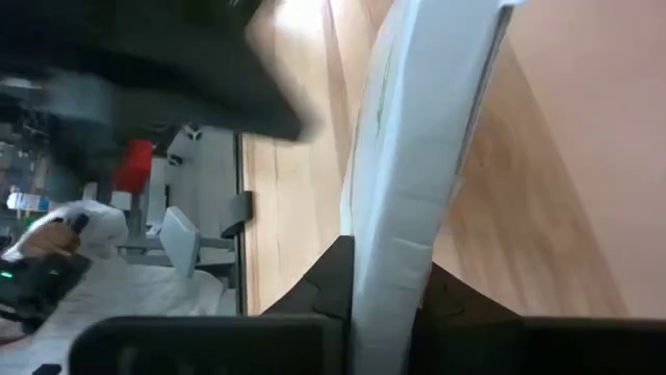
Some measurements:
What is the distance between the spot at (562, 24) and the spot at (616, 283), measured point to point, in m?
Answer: 0.089 metres
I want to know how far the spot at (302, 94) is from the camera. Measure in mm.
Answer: 251 millimetres
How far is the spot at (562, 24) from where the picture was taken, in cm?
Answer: 11.9 centimetres
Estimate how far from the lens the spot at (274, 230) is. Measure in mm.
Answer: 251 millimetres
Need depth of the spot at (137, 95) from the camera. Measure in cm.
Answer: 13.3 centimetres
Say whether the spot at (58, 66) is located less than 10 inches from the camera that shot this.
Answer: Yes
